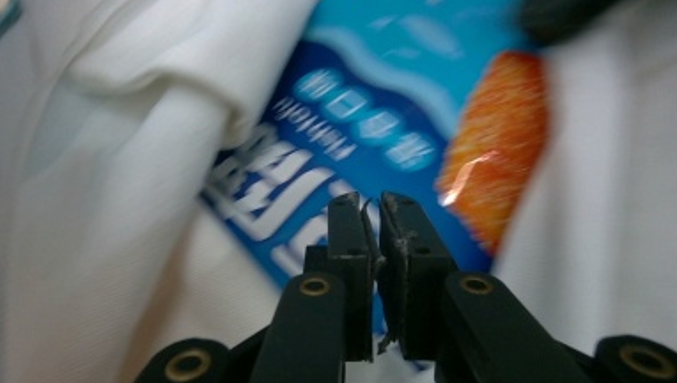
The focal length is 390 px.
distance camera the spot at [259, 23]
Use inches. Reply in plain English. The spot at [259, 23] sits about 5.8 inches away.
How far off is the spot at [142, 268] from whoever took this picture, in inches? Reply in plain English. Close to 4.8 inches.
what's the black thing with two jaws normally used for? it's used for gripping and picking things up.
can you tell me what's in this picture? a black gripper is held over a blue packet with white writing and an orange food picture, with white fabric around it.
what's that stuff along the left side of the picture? folded white fabric
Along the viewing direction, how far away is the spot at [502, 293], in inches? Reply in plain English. The camera is 2.6 inches from the spot at [502, 293].
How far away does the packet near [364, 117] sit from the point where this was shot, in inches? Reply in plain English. 5.9 inches or so.
